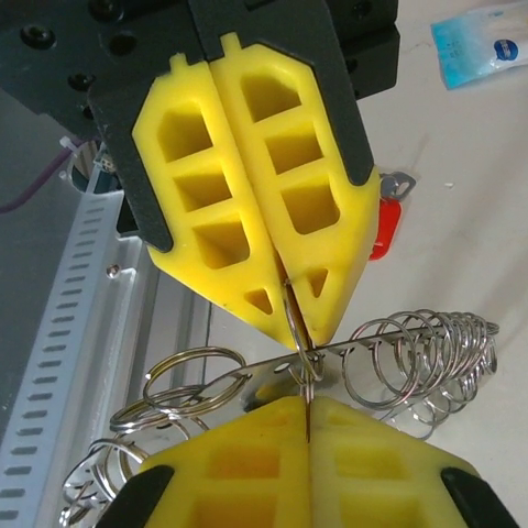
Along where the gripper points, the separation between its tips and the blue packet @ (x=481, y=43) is 31.9 cm.
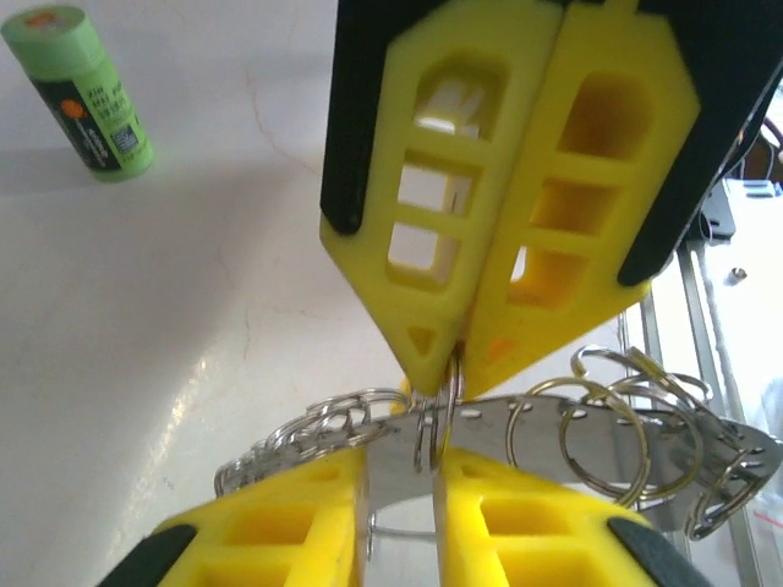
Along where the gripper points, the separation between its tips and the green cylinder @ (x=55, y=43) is 25.2 cm.
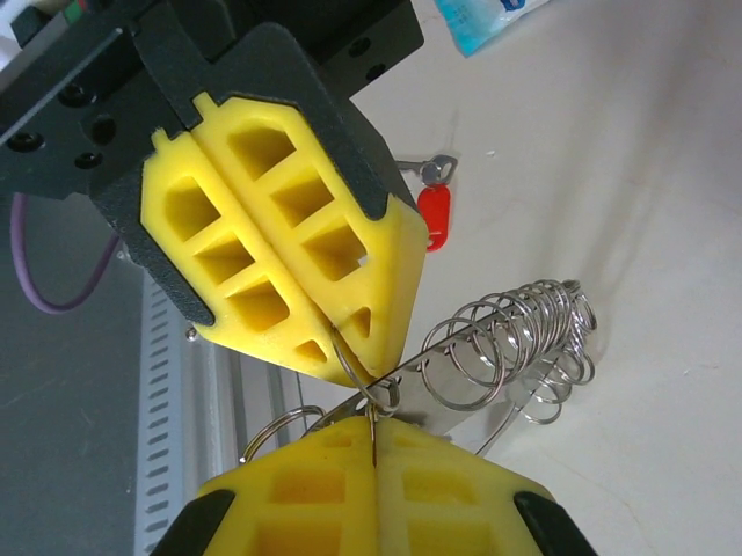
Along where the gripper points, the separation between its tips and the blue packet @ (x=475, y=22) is 32.9 cm.
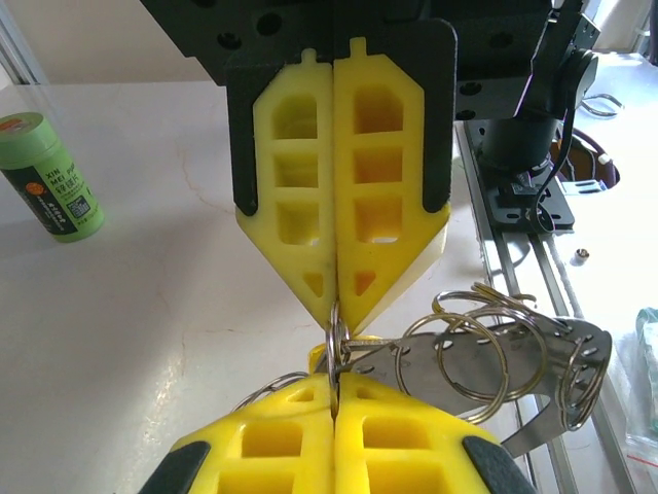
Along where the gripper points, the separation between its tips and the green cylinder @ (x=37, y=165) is 24.7 cm.
